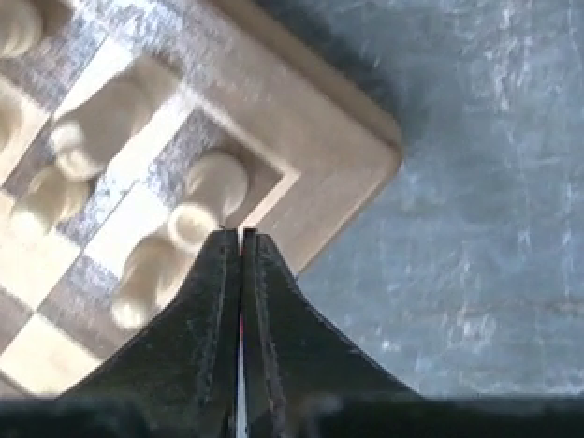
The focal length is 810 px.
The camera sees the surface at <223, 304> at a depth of 0.107 m.
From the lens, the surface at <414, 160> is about 0.242 m away.
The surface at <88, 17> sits 0.210 m from the camera.
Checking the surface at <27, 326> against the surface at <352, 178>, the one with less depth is the surface at <352, 178>.
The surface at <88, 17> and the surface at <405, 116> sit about 0.094 m from each other.
